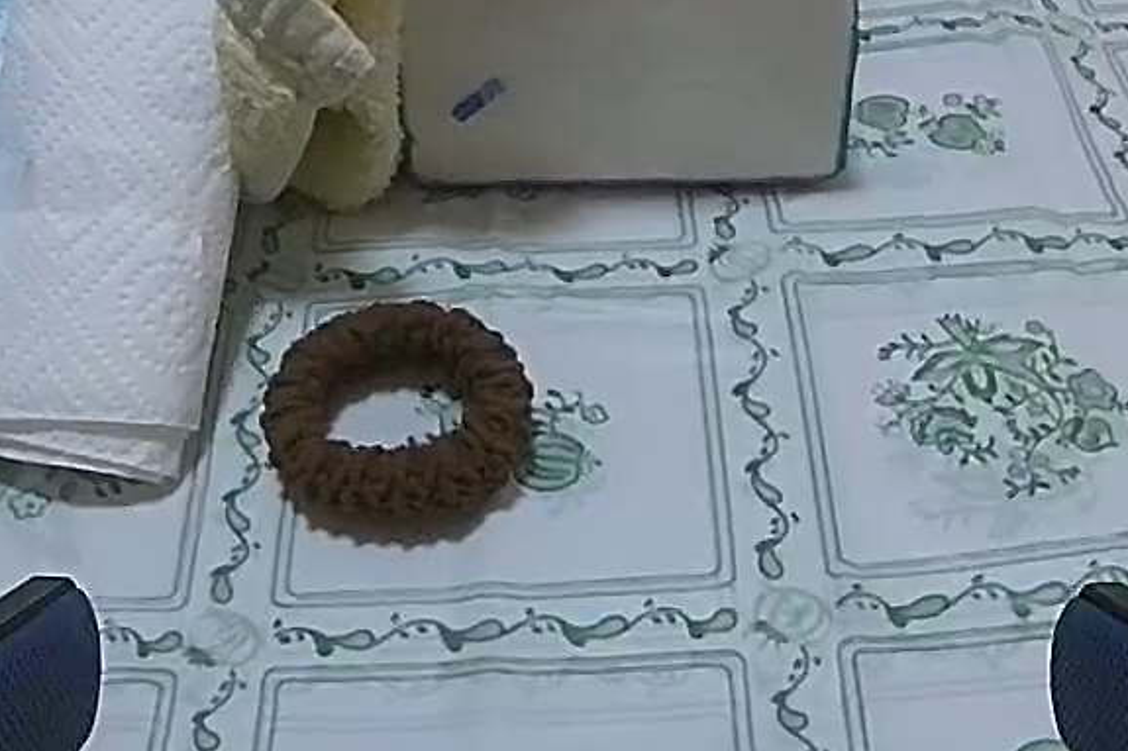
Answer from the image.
Is the tissue box at pixel 671,32 or the brown hair scrunchie the nearer one?
the brown hair scrunchie
0.02m of clearance, enough for the brown hair scrunchie? Reply YES or NO.
NO
